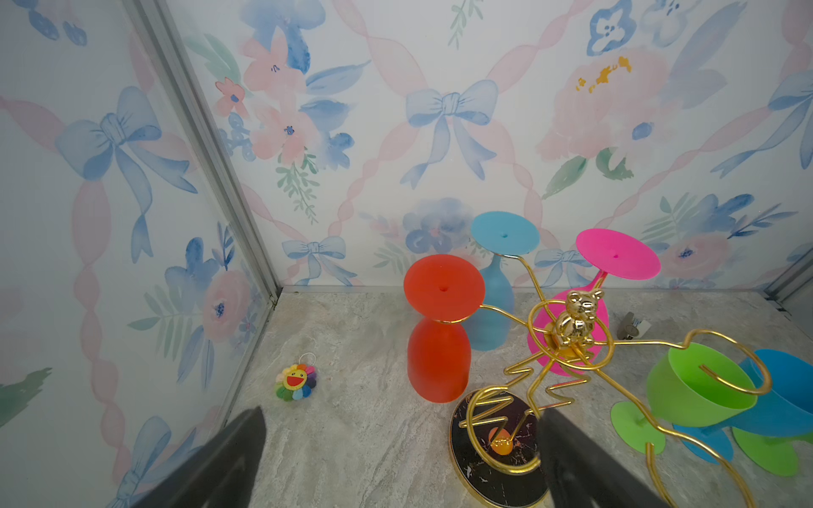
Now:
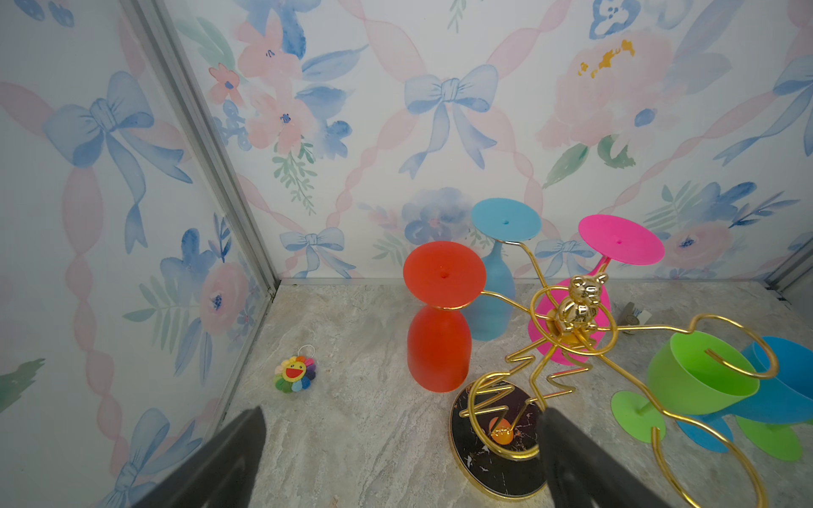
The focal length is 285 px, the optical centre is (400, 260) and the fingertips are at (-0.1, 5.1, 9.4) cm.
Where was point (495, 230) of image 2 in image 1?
[494, 243]
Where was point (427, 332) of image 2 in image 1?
[427, 343]
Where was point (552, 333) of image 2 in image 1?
[549, 346]
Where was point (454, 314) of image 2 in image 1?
[453, 326]
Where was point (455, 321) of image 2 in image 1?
[455, 333]
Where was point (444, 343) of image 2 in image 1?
[444, 354]
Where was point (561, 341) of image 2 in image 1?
[559, 355]
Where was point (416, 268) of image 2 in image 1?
[416, 281]
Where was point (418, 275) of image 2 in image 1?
[418, 289]
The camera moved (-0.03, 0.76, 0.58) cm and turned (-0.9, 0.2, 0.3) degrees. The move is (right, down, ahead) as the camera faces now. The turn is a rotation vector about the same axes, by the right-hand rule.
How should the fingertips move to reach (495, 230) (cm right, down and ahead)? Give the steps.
In image 1: (494, 243)
Lens distortion: small
Without the rotation = (494, 243) rotated by (0.9, -0.2, -0.3) degrees = (493, 238)
Shift in y = 238 − 230 = 8 px, too small to triangulate
Estimated depth ≈ 30.4 cm
Right of the camera = (x − centre x) × depth / focal length = (495 − 400) × 30.4 / 285 = 10.1 cm
Down from the camera = (y − centre y) × depth / focal length = (230 − 260) × 30.4 / 285 = -3.2 cm
Offset = (right, down, depth) − fingertips = (10.1, -3.2, 30.4) − (-0.1, 5.1, 9.4) = (10.2, -8.3, 21.0) cm
Between the fingers? no
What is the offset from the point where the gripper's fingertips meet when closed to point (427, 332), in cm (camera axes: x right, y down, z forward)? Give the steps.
In image 1: (427, 343)
Lens distortion: small
Without the rotation = (427, 343) rotated by (0.9, -0.2, -0.3) degrees = (426, 338)
Shift in y = 338 − 332 = 6 px, too small to triangulate
Estimated depth ≈ 31.1 cm
Right of the camera ≈ 3.0 cm
Down from the camera ≈ 7.2 cm
Offset = (right, down, depth) − fingertips = (3.0, 7.2, 31.1) − (-0.1, 5.1, 9.4) = (3.1, 2.1, 21.7) cm
Between the fingers? no
